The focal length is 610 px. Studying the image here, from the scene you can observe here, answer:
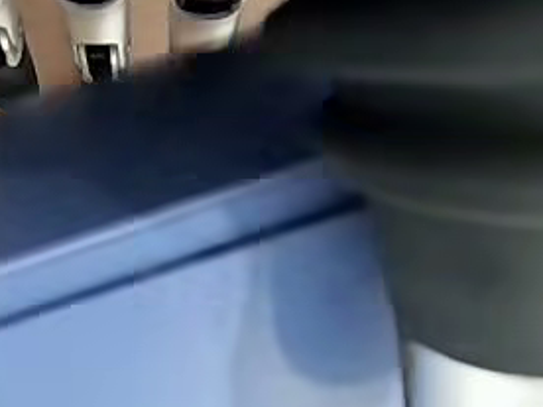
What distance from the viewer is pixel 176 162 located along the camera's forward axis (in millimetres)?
88

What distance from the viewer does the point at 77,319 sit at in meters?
0.08

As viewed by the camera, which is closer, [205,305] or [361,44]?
[361,44]

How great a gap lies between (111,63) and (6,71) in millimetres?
25

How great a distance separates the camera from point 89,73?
156 millimetres

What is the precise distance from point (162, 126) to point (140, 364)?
0.04 metres

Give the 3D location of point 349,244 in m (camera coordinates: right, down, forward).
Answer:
(0.011, 0.006, 0.093)

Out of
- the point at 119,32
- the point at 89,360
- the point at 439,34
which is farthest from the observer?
the point at 119,32

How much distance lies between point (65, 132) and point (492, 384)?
0.07m

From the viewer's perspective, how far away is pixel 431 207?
6.9cm

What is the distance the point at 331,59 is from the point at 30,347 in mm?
51

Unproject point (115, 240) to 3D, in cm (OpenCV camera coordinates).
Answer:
(-2.0, 0.5, 7.8)

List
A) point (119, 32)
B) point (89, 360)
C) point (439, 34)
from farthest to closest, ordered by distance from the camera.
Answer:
point (119, 32) → point (89, 360) → point (439, 34)

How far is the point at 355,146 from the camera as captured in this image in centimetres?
7.2

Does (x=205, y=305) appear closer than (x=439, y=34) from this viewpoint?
No

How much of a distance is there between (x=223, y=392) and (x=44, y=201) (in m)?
0.04

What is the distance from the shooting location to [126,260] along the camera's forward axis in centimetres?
7.9

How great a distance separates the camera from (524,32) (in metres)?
0.06

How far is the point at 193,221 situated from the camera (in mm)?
82

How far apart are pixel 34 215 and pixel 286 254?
1.41 inches

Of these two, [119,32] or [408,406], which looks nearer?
[408,406]

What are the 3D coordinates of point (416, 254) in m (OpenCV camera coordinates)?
(0.016, 0.006, 0.074)

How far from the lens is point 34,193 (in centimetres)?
8.4
